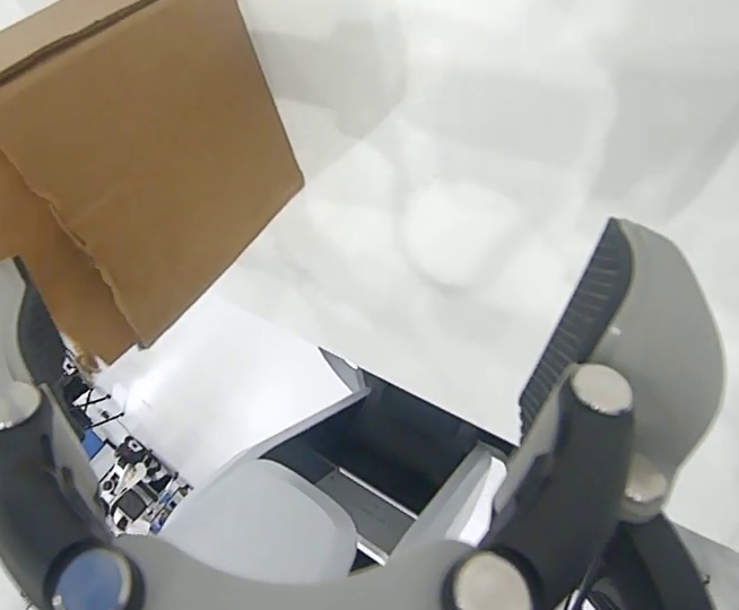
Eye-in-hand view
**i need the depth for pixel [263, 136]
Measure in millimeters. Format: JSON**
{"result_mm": 161}

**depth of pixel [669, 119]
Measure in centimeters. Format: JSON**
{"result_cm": 11.3}

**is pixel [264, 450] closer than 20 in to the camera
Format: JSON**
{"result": false}

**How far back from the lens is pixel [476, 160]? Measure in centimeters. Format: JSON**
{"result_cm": 14.4}

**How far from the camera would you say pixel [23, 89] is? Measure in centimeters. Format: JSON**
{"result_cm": 9.9}

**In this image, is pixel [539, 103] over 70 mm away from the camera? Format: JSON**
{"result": true}

